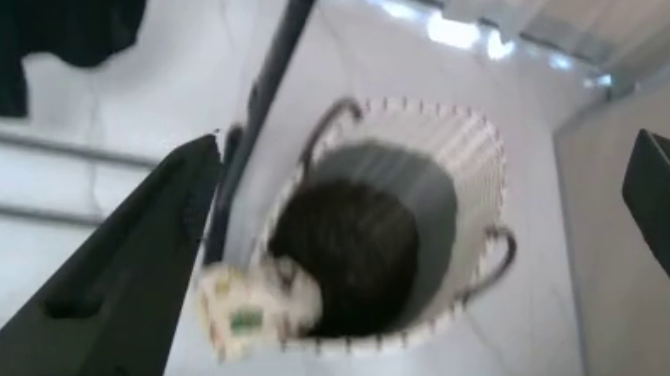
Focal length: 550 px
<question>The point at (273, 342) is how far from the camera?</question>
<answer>About 2.4ft.</answer>
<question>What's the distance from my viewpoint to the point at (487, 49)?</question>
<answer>About 5.3ft.</answer>
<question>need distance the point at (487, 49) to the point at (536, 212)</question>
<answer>About 1.7ft.</answer>
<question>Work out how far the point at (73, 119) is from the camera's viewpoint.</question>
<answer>About 3.8ft.</answer>
